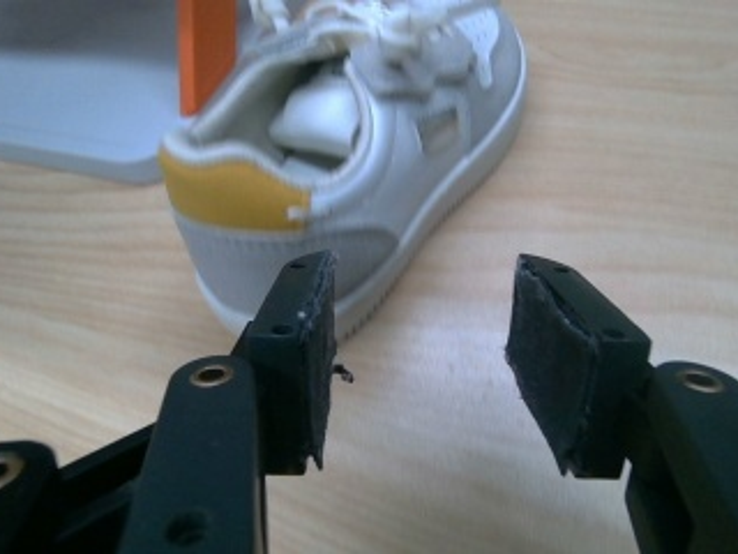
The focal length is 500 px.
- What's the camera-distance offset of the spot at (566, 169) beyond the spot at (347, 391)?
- 36 millimeters
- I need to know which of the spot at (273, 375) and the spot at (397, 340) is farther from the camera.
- The spot at (397, 340)
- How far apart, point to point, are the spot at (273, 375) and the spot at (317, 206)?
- 52 millimeters
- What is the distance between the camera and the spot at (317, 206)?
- 118 millimeters
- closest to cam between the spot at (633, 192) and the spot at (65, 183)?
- The spot at (633, 192)
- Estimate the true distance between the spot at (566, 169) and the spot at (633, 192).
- 25 millimeters
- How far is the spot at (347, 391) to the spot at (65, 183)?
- 158 millimeters
